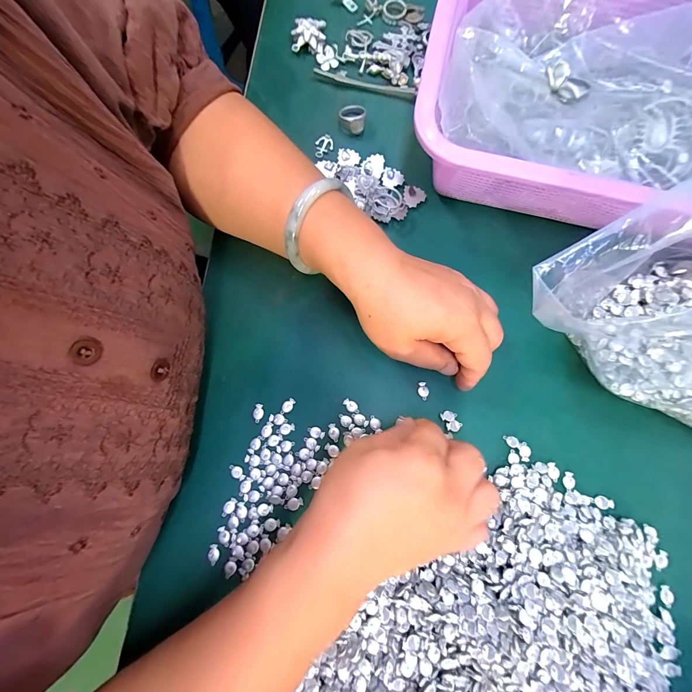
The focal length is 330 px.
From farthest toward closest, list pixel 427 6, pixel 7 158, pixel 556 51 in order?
1. pixel 427 6
2. pixel 556 51
3. pixel 7 158

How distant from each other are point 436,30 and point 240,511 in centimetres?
37.9

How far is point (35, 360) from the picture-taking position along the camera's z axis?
0.15 metres

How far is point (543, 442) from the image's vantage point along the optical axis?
260 millimetres

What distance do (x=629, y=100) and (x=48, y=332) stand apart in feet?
1.36

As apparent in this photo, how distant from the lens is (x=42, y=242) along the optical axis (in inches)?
5.80

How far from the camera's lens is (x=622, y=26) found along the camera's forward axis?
0.27 metres

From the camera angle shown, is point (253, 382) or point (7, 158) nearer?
point (7, 158)

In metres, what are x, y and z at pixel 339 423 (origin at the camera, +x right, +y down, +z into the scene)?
(-0.005, 0.061, 0.261)

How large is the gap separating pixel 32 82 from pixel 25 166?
0.04 metres

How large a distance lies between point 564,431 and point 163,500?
0.29 metres

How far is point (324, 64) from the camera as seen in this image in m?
0.31

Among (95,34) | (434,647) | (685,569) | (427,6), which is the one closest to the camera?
(95,34)

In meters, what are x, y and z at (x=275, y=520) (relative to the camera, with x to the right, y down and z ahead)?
(-0.053, 0.131, 0.249)

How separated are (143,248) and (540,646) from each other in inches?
13.50

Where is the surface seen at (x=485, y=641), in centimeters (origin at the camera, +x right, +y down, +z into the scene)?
(9.2, 19.4, 21.8)

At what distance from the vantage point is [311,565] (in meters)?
0.17

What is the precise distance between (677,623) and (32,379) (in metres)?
0.43

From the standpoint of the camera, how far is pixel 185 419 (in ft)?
0.73

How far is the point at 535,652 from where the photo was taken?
0.21 m

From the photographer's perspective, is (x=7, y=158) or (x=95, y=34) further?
(x=95, y=34)

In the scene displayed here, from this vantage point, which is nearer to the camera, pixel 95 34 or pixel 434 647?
pixel 95 34

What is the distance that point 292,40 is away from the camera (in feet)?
1.03
